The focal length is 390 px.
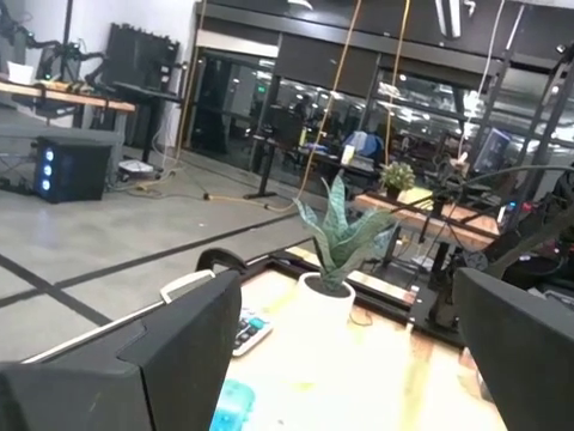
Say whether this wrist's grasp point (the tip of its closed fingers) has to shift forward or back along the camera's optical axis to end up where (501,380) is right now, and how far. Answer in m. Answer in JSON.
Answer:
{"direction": "back", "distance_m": 0.028}

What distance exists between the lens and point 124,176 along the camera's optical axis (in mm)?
4588

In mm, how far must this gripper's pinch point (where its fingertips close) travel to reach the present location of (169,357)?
56

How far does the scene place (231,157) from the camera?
5246 millimetres

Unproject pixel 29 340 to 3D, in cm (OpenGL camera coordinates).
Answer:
(-117.6, -57.2, -182.1)

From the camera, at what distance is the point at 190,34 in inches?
196.04

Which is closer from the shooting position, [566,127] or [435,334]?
[435,334]

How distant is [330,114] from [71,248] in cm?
309.8

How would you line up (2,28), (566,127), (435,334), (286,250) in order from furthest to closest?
(566,127) → (2,28) → (286,250) → (435,334)

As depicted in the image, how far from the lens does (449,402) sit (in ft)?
1.761

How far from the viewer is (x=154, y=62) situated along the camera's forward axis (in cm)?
472.8

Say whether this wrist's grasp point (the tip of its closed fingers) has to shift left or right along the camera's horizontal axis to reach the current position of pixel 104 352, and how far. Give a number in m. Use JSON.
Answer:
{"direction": "left", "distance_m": 0.046}

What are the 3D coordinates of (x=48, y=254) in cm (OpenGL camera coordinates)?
(-158.5, -26.0, -265.5)

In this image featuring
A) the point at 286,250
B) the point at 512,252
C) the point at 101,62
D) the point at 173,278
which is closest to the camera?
the point at 512,252

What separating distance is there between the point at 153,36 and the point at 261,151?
6.044 ft

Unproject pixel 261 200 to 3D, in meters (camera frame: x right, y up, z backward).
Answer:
(-0.340, 0.200, -5.275)

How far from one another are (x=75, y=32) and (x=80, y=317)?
11.553 feet

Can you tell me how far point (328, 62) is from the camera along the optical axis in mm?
4607

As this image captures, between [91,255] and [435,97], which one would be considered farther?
[435,97]

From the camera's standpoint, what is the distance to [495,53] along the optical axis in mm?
4031

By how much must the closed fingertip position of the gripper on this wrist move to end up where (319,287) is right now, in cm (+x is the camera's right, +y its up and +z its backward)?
(3.8, -10.0, -53.2)

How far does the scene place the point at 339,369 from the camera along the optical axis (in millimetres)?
554

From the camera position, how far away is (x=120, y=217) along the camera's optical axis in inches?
142.49

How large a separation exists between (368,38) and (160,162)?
121.19 inches

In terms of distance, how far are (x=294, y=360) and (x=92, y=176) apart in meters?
3.752

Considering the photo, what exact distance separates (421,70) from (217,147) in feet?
8.987
